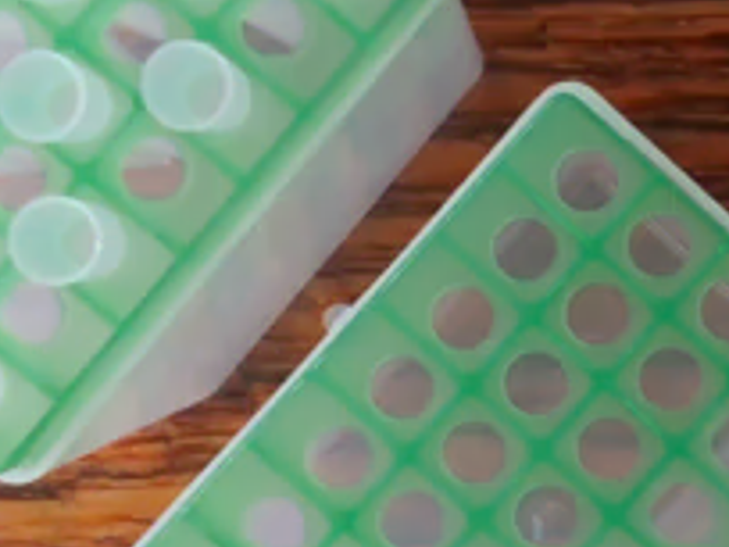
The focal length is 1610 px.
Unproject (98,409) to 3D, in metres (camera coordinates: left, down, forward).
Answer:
(0.046, 0.024, 0.300)

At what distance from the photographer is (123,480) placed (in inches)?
17.49

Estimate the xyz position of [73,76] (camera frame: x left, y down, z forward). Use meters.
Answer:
(0.050, -0.034, 0.298)

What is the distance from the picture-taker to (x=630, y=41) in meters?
0.421

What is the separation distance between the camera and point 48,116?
0.300 metres

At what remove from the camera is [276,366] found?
1.423 ft

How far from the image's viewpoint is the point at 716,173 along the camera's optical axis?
41.7cm

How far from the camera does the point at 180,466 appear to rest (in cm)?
44.2

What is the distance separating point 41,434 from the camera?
0.297m

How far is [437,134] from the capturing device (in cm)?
42.8

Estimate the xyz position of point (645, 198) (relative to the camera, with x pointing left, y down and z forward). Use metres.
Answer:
(-0.044, -0.012, 0.253)

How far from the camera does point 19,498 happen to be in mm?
449
